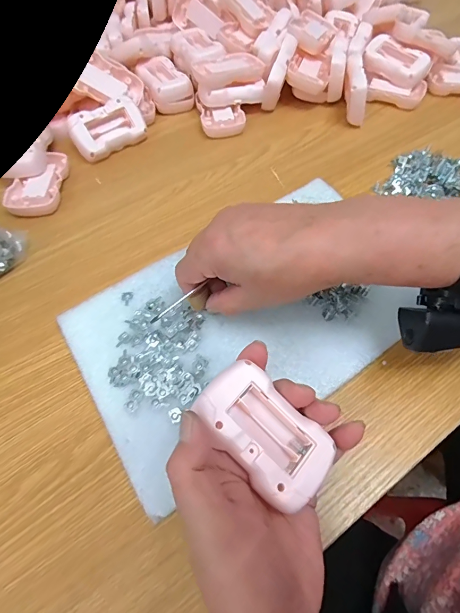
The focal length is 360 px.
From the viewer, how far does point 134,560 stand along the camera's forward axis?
9.06 inches

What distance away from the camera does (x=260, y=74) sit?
47.2cm

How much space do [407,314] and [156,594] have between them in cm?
24.4

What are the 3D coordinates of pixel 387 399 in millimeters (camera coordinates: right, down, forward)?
(123, 72, 283)

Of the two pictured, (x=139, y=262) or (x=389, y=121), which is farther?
(x=389, y=121)

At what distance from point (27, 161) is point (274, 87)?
12.14 inches

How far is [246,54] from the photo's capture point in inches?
18.92

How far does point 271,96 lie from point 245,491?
0.46 metres

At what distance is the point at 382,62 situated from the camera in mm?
494

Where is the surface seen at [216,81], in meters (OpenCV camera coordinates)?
(-0.016, -0.282, 0.453)

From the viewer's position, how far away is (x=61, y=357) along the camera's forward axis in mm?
306

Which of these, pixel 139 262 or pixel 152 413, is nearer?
pixel 152 413

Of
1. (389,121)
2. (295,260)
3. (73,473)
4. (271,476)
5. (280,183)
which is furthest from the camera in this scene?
(389,121)

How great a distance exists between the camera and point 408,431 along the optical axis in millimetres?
270

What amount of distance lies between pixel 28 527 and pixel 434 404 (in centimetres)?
30.5

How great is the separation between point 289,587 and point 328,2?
70.8 cm

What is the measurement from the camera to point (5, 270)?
13.71 inches

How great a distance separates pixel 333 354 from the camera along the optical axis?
0.964 feet

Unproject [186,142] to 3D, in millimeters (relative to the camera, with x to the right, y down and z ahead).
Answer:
(-55, -210, 462)

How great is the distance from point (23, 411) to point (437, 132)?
574mm

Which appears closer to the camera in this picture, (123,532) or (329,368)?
(123,532)

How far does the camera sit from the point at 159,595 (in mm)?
219

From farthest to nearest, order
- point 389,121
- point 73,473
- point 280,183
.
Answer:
1. point 389,121
2. point 280,183
3. point 73,473
